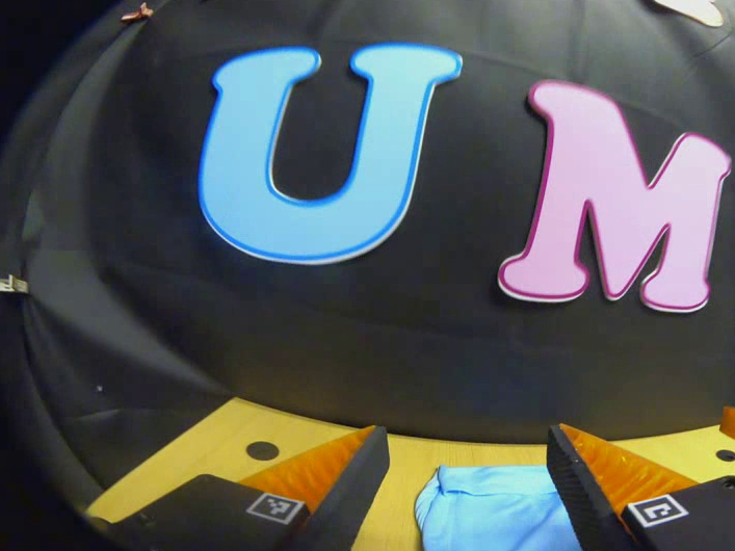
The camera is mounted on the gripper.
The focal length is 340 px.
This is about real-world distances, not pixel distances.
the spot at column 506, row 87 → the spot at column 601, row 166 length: 15.6 centimetres
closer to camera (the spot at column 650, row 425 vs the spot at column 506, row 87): The spot at column 506, row 87
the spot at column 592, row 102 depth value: 28.7 centimetres
